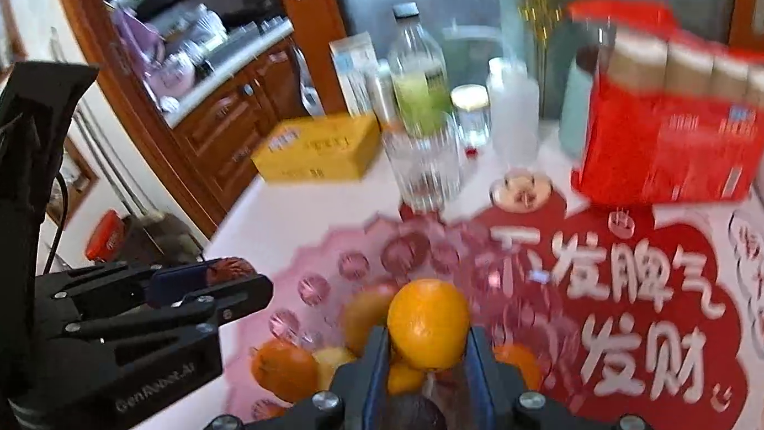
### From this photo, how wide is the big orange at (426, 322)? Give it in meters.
0.027 m

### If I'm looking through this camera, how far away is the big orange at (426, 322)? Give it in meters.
0.106 m

